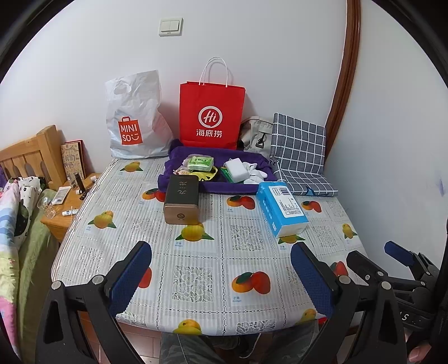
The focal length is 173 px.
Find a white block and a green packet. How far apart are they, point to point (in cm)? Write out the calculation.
White block: pixel (236, 169), depth ~ 53.5 cm
Green packet: pixel (200, 163), depth ~ 52.6 cm
Offset across the image ~ 11.6 cm
Depth offset = 53.5 - 52.6 = 0.9 cm
Distance = sqrt(offset across the image**2 + depth offset**2) = sqrt(11.6**2 + 0.9**2) = 11.6 cm
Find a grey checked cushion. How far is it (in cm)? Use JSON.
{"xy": [301, 153], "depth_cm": 62.4}
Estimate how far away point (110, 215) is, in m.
0.392
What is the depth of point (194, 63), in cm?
52.6
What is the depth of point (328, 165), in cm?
78.9
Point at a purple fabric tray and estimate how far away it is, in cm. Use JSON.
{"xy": [219, 187], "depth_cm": 49.2}
